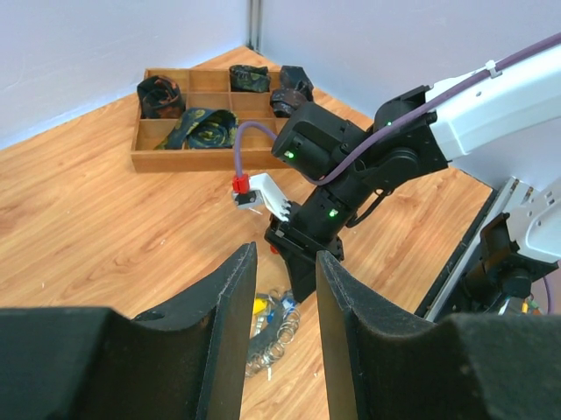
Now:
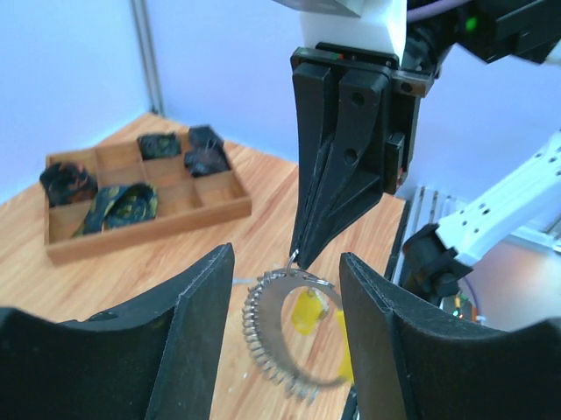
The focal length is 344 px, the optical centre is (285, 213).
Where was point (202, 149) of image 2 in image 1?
[291, 89]
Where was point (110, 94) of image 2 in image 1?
[213, 20]
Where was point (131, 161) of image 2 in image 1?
[220, 89]
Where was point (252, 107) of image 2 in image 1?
[350, 56]
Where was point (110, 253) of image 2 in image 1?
[185, 171]
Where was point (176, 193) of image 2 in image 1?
[256, 129]
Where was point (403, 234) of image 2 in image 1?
[481, 223]
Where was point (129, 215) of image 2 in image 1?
[209, 140]
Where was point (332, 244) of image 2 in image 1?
[400, 213]
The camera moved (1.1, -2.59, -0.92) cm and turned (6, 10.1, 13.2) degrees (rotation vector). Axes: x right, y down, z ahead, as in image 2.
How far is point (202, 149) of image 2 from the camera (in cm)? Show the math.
In image 1: (291, 89)
Lens distortion: small
With the camera's turn undone = (291, 89) rotated by (-6, -10.1, -13.2) degrees = (207, 135)
Disparity in y = 135 - 149 = -14 px
Pixels from centre = 135 - 213 = -78 px
Depth = (focal length × move down - pixels from centre × move ahead) / disparity = (344 × (-2.59) - (-78) × (-0.92)) / (-14) = (-890.96 - 71.76) / (-14) = -962.72 / (-14) = 68.8 cm
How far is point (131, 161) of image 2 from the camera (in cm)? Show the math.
In image 1: (220, 89)
Lens distortion: small
With the camera's turn undone = (220, 89) rotated by (-6, -10.1, -13.2) degrees = (134, 148)
Disparity in y = 148 - 161 = -13 px
Pixels from centre = 148 - 213 = -65 px
Depth = (focal length × move down - pixels from centre × move ahead) / disparity = (344 × (-2.59) - (-65) × (-0.92)) / (-13) = (-890.96 - 59.8) / (-13) = -950.76 / (-13) = 73.1 cm
